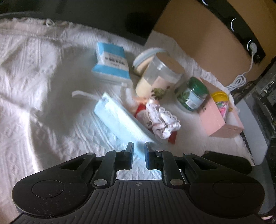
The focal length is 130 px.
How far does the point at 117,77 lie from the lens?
26.6cm

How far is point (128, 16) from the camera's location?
228 mm

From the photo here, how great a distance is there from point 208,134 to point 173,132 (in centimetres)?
14.1

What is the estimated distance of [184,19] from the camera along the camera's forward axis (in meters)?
0.32

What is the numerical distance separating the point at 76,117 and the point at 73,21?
0.24 meters

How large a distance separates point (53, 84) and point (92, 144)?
114 mm

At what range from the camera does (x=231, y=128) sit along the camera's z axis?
1.068 ft

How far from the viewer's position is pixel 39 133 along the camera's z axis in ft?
0.43

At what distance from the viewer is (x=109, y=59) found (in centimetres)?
25.3

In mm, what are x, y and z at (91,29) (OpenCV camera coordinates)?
(-135, -237, 289)

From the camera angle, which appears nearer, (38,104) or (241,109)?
(38,104)

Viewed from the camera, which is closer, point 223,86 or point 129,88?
point 129,88

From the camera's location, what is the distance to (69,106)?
7.51 inches

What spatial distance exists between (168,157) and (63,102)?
181 mm

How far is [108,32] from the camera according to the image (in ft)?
0.83

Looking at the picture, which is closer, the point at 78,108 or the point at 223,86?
the point at 78,108

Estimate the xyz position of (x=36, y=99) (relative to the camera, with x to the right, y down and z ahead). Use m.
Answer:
(-0.152, -0.021, 0.147)

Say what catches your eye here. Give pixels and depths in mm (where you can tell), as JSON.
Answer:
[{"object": "white quilted cloth", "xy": [34, 96], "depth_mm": 147}, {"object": "pink rectangular box", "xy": [217, 121], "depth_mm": 308}, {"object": "tan lid", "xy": [171, 63], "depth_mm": 242}, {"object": "pale blue pleated face mask", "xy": [120, 121]}, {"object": "blue-and-white soft tissue packet", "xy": [112, 64], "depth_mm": 256}, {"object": "green-lidded glass jar", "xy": [193, 93]}]
